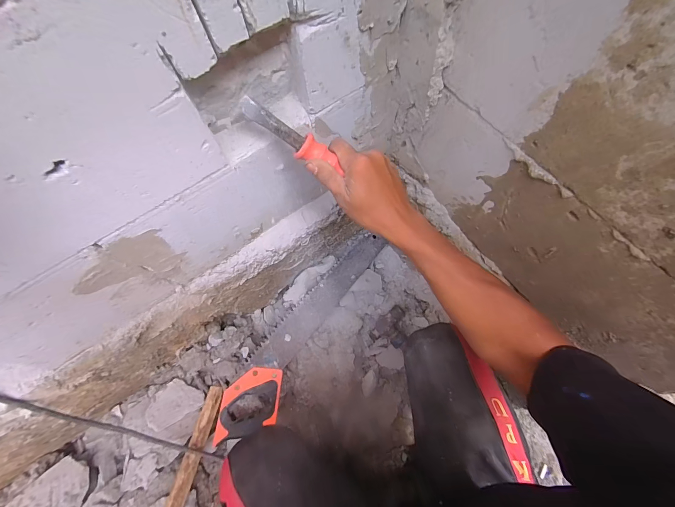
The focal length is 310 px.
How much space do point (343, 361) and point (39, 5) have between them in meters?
0.644

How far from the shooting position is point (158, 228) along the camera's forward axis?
0.376m

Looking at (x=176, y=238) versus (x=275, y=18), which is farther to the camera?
(x=176, y=238)

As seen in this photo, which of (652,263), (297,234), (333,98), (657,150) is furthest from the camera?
(297,234)

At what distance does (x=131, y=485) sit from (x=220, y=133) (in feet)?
2.208

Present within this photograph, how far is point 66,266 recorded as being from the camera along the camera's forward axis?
33.5cm

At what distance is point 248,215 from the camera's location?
472 mm

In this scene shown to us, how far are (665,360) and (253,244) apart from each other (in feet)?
1.846

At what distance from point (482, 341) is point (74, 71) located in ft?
1.489

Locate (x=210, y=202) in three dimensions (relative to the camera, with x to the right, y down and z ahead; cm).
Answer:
(-16.6, -6.7, 39.9)

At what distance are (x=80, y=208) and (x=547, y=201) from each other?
0.494 metres

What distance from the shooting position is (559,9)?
0.248m

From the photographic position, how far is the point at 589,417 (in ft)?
0.967

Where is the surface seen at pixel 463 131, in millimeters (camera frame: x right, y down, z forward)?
(165, -160, 402)

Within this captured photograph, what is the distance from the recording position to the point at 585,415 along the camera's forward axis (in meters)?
0.297

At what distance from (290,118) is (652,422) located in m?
0.460

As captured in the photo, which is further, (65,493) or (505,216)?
(65,493)

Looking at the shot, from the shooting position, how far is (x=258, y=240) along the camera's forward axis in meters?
0.536

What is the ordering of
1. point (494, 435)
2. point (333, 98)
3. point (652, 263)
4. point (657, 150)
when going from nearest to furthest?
point (657, 150) < point (652, 263) < point (333, 98) < point (494, 435)

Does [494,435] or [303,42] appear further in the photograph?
[494,435]

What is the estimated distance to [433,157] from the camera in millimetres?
478

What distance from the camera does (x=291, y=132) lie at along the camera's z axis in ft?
1.124

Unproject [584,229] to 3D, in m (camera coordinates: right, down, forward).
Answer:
(0.270, -0.026, 0.334)
